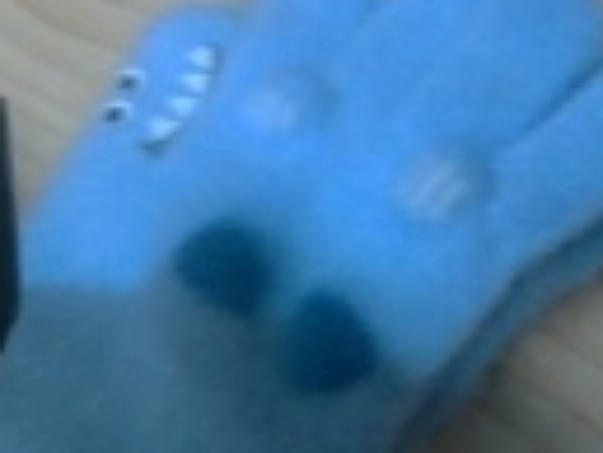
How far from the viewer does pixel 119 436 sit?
13.7cm

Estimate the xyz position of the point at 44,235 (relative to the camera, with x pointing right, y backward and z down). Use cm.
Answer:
(-3.9, -15.7, 0.1)

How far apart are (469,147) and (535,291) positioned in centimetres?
2.4

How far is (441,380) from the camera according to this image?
0.141m

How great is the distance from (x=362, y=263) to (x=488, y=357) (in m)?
0.027

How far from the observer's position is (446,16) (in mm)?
162

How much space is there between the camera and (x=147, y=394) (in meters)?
0.139

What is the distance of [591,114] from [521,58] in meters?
0.017

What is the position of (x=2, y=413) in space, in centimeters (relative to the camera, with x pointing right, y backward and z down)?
(-4.0, -14.0, 2.5)

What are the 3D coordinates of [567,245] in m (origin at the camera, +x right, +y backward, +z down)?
(0.038, -0.145, 0.002)

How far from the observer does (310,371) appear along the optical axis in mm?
139

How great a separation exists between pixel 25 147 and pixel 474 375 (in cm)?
9.2

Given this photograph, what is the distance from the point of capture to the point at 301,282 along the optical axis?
0.144 meters

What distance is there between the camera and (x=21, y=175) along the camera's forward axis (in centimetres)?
18.8

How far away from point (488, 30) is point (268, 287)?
55 mm

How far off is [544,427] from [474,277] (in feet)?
0.086

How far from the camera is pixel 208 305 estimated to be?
0.144 metres

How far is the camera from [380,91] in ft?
0.526
